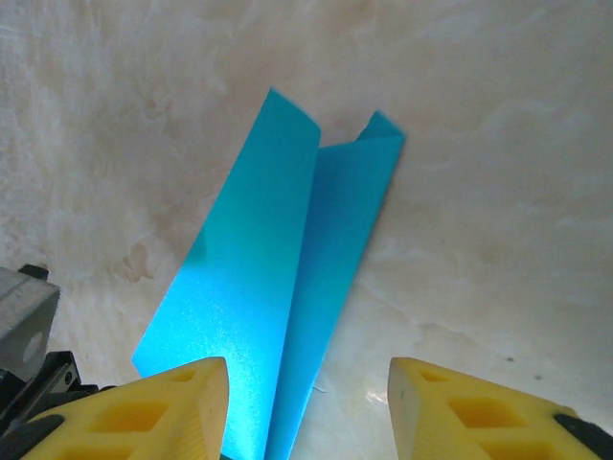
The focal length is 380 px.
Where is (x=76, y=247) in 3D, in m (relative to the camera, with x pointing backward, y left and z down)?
(-0.344, 0.212, 0.013)

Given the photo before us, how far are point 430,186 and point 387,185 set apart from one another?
0.02 m

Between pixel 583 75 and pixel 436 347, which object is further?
pixel 436 347

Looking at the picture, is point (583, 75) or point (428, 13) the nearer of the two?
point (583, 75)

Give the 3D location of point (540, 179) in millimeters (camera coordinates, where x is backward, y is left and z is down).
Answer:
(-103, -65, -15)

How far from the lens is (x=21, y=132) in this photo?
0.42m

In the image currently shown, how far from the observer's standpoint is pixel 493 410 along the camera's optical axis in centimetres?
7.1

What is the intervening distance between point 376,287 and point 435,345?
28 millimetres

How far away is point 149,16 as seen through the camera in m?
0.22

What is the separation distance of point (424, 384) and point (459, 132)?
0.08 metres

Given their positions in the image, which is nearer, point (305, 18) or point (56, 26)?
point (305, 18)

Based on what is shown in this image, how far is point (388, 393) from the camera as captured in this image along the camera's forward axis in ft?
0.31

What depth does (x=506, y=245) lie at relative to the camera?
4.35 inches

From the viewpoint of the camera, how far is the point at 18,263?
19.35 inches

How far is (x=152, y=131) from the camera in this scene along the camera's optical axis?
0.23m

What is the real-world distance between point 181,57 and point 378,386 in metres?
0.19

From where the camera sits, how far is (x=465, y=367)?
0.12m
